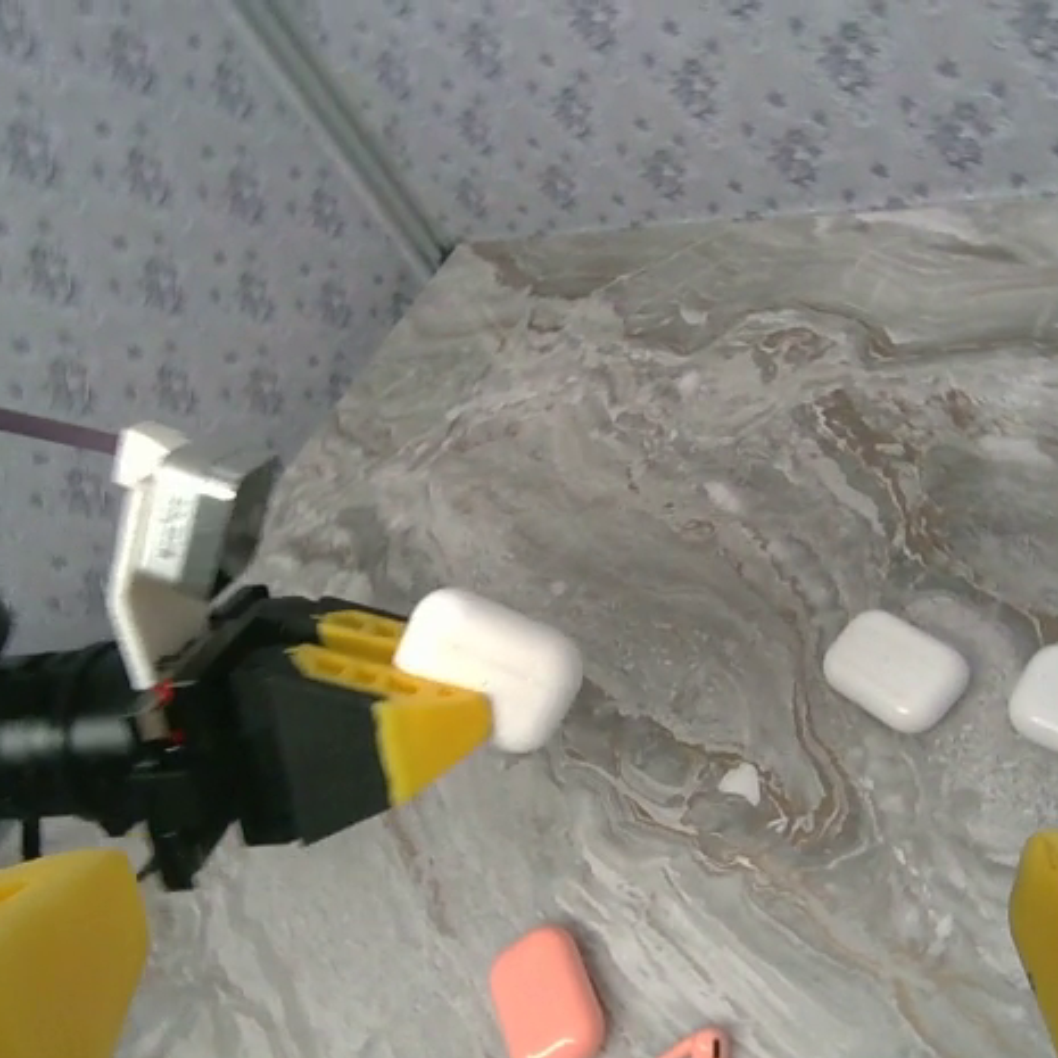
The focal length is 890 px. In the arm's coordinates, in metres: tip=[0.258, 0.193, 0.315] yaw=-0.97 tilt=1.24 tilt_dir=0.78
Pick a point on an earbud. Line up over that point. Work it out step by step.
Earbud: at (708, 1047)
Going straight down, the gripper lands: below the picture
Error right in the picture ≈ -0.088 m
Error up in the picture ≈ 0.055 m
Picture right, in the arm's axes = (cos(yaw), sin(yaw)) = (cos(-0.97), sin(-0.97)) = (0.565, -0.825)
Picture up, in the arm's axes = (-sin(yaw), cos(yaw)) = (0.825, 0.565)
Move = error right × picture right + error up × picture up = -0.088 × (0.565, -0.825) + 0.055 × (0.825, 0.565) = (-0.004, 0.104) m
New position = tip + move = (0.258, 0.193) + (-0.004, 0.104) = (0.254, 0.297) m
Distance to move = √((-0.004)² + 0.104²) = 0.104 m
Lined up before the move (within 0.02 m)? 0.104 ≥ 0.02, so no
